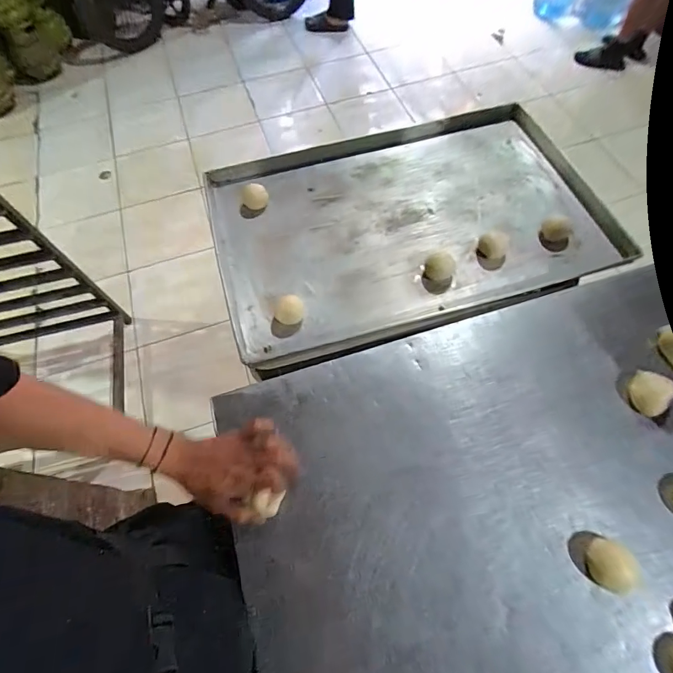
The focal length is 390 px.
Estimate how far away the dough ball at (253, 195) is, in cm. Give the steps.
Edge pixels: (255, 182), (255, 211)
Real size ≈ 5.7 cm
Apparent size = 211 - 182 = 29 px
Depth = focal length * real size / apparent size = 390 * 5.7 / 29 = 76.7 cm
